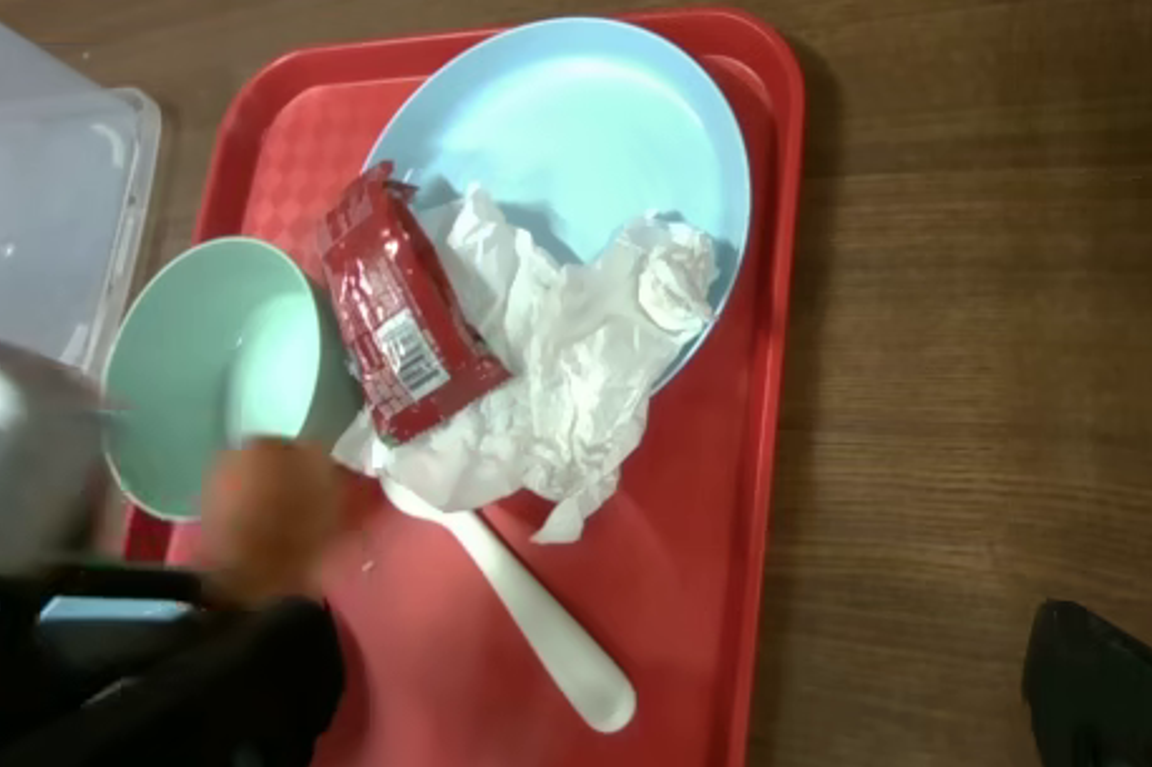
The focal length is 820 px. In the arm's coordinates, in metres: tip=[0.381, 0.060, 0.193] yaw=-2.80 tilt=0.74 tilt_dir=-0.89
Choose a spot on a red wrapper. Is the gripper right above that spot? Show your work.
Red wrapper: pixel (403, 315)
Spot straight below the gripper: (847, 583)
Gap right in the picture ≈ -0.160 m
Gap up in the picture ≈ 0.097 m
Picture right, in the arm's axes = (cos(yaw), sin(yaw)) = (cos(-2.80), sin(-2.80)) = (-0.942, -0.335)
Picture up, in the arm's axes = (-sin(yaw), cos(yaw)) = (0.335, -0.942)
Move = gap right * picture right + gap up * picture up = -0.160 * (-0.942, -0.335) + 0.097 * (0.335, -0.942) = (0.183, -0.038) m
Target = tip + move = (0.381, 0.060) + (0.183, -0.038) = (0.564, 0.022) m
Length of the move = sqrt(0.183^2 + (-0.038)^2) = 0.187 m
Lined up (within 0.02 m)? 0.187 >= 0.02, so no
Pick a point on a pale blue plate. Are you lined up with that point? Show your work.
Pale blue plate: pixel (562, 116)
Spot straight below the gripper: (847, 583)
Gap right in the picture ≈ -0.114 m
Gap up in the picture ≈ 0.195 m
Picture right, in the arm's axes = (cos(yaw), sin(yaw)) = (cos(-2.80), sin(-2.80)) = (-0.942, -0.335)
Picture up, in the arm's axes = (-sin(yaw), cos(yaw)) = (0.335, -0.942)
Move = gap right * picture right + gap up * picture up = -0.114 * (-0.942, -0.335) + 0.195 * (0.335, -0.942) = (0.173, -0.145) m
Target = tip + move = (0.381, 0.060) + (0.173, -0.145) = (0.554, -0.085) m
Length of the move = sqrt(0.173^2 + (-0.145)^2) = 0.226 m
Lined up (within 0.02 m)? 0.226 >= 0.02, so no
